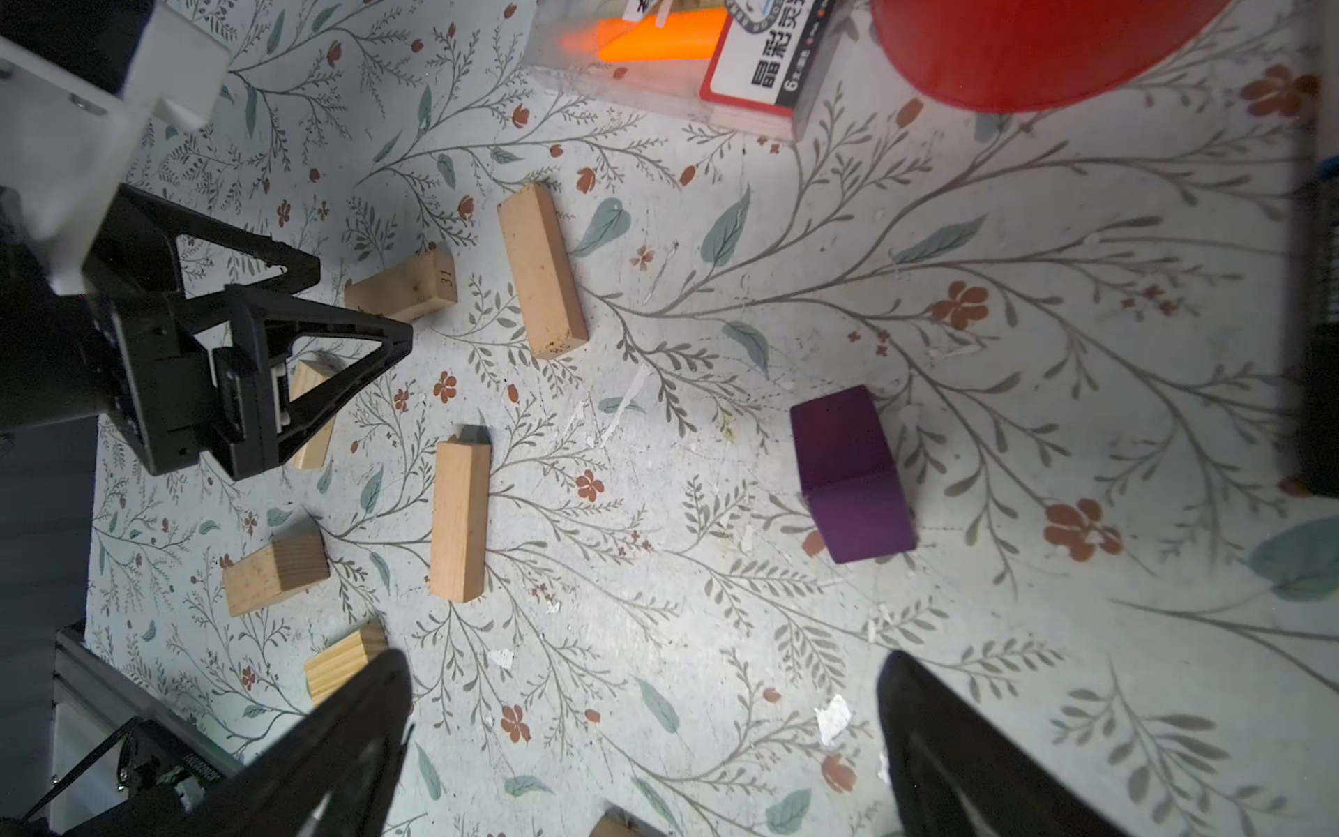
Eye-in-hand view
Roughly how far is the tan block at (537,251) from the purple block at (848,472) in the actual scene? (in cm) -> Looks like 16.2 cm.
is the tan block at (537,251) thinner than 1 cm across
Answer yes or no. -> No
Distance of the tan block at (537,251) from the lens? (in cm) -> It's about 22.1 cm away.
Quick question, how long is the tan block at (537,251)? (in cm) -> Roughly 7.7 cm.
